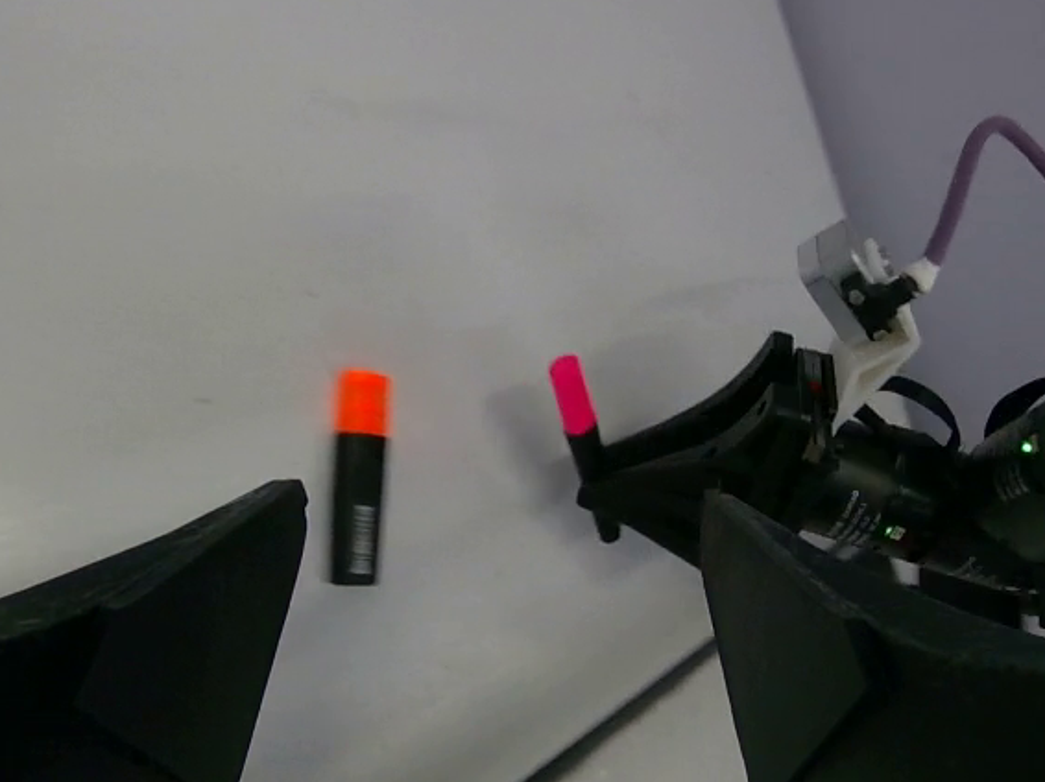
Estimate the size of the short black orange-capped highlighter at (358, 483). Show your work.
Real span ~ 10.6 cm
Edges: (354, 584), (364, 370)
Apparent span = sqrt((364 - 354)**2 + (584 - 370)**2) = 214 px
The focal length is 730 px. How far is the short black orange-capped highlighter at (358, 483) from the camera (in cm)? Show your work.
Depth = focal length * real span / apparent span = 730 * 10.6 / 214 = 36.2 cm
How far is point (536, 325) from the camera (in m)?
0.453
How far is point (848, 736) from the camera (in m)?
0.079
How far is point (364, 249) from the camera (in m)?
0.389
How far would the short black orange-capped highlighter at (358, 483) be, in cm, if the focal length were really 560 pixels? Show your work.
Depth = focal length * real span / apparent span = 560 * 10.6 / 214 = 27.7 cm
